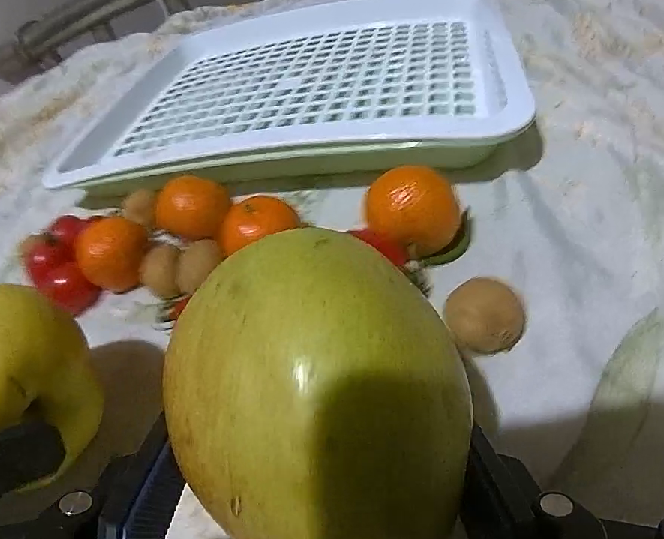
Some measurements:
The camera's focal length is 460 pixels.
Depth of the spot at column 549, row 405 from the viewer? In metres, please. I'd estimate 0.13 meters.
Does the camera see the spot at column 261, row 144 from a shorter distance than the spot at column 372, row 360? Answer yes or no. no
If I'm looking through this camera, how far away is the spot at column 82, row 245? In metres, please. 0.21 meters from the camera.
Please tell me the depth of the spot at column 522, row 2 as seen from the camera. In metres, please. About 0.35 meters from the camera.
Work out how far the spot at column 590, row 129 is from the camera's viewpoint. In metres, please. Somewhere near 0.22 meters.
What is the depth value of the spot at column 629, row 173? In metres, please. That's 0.19 meters.
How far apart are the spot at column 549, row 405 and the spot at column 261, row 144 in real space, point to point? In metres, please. Looks like 0.17 meters.
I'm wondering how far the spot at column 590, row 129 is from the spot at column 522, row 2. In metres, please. Straight line: 0.22 meters.
